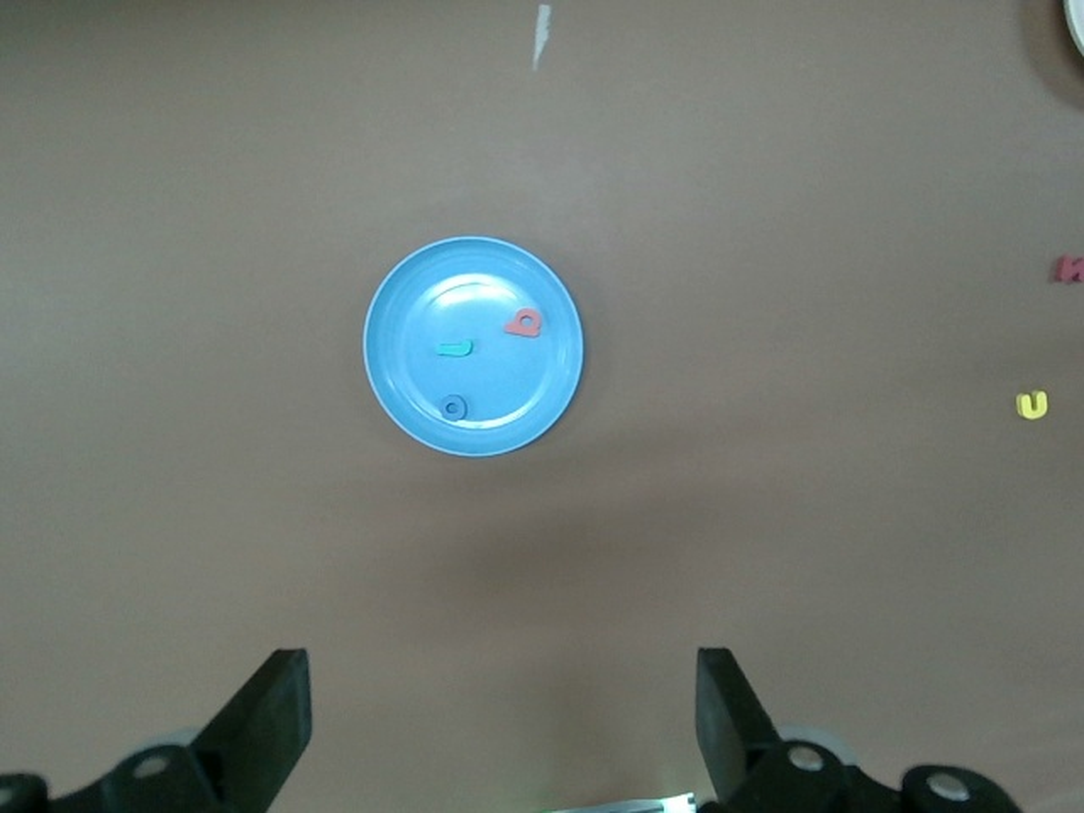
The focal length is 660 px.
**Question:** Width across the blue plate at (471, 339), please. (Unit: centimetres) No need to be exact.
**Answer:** Roughly 20 centimetres

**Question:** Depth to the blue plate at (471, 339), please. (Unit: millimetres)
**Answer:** Roughly 607 millimetres

